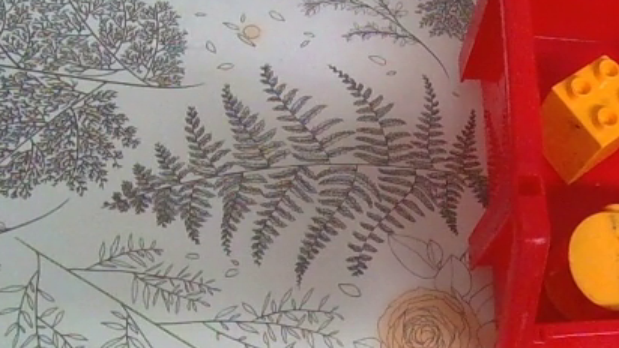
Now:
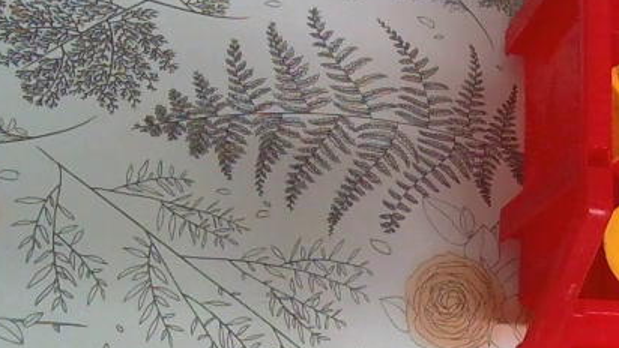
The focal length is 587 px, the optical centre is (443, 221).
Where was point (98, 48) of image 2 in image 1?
[64, 135]
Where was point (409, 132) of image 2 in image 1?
[369, 172]
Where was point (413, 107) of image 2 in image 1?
[372, 146]
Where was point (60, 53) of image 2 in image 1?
[30, 145]
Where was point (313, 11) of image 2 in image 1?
[265, 67]
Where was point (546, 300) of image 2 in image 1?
[501, 331]
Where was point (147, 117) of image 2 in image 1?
[115, 194]
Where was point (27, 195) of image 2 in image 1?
[9, 284]
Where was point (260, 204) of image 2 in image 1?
[229, 264]
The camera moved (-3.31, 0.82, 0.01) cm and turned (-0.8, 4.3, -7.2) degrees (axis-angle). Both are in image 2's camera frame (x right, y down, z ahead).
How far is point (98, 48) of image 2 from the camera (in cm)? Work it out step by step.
In image 1: (64, 135)
Lens distortion: small
Without the rotation = (64, 135) rotated by (0.8, -4.3, 7.2) degrees = (13, 69)
Disparity in x = 13 - 98 = -85 px
Pixels from centre = 13 - 443 = -430 px
Depth = (focal length · move right - pixels from centre · move ahead) / disparity = (587 · (-3.31) - (-430) · 0.01) / (-85) = (-1942.97 - (-4.3)) / (-85) = -1938.67 / (-85) = 22.8 cm
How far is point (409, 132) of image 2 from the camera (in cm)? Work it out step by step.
In image 1: (369, 172)
Lens distortion: small
Without the rotation = (369, 172) rotated by (0.8, -4.3, 7.2) degrees = (331, 151)
Disparity in x = 331 - 409 = -78 px
Pixels from centre = 331 - 443 = -112 px
Depth = (focal length · move right - pixels from centre · move ahead) / disparity = (587 · (-3.31) - (-112) · 0.01) / (-78) = (-1942.97 - (-1.12)) / (-78) = -1941.85 / (-78) = 24.9 cm
